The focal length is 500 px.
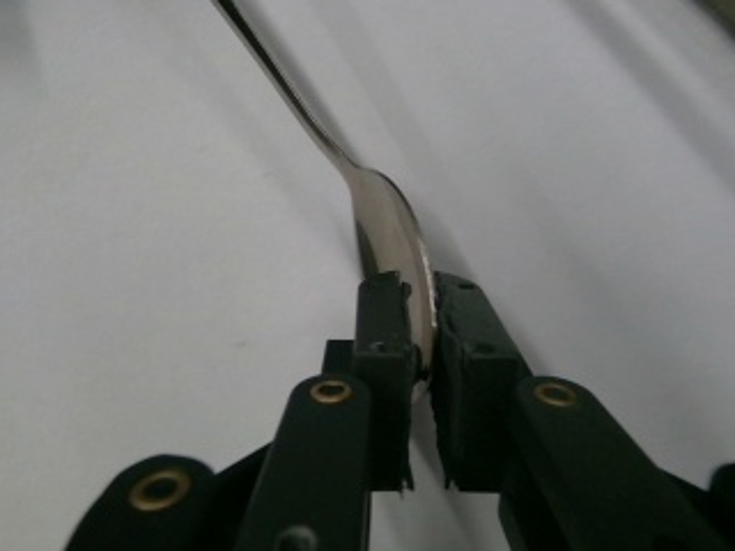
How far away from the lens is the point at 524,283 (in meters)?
0.120

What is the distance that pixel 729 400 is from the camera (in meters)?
0.106

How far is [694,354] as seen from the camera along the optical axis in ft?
0.360

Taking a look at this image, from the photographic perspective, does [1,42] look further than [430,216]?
Yes

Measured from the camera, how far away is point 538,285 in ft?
0.391

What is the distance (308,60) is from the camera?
15.4cm

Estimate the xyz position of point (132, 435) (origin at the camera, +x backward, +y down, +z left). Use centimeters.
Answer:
(-11.6, 3.8, 5.5)

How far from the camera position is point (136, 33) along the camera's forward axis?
168 millimetres

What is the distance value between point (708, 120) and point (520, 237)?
6.0 cm

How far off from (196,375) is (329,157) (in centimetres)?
6.8

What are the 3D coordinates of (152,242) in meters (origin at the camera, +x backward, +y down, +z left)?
(-0.136, -0.009, 0.059)

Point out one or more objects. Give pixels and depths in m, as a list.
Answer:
- bowl (387, 230): 0.105 m

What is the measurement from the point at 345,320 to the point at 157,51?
11.4 centimetres

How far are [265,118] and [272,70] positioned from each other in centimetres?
1.8

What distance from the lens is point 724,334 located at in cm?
11.1

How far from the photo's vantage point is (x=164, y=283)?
13.1 centimetres

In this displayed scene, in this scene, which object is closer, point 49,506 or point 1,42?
point 49,506

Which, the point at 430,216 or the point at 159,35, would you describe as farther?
the point at 159,35
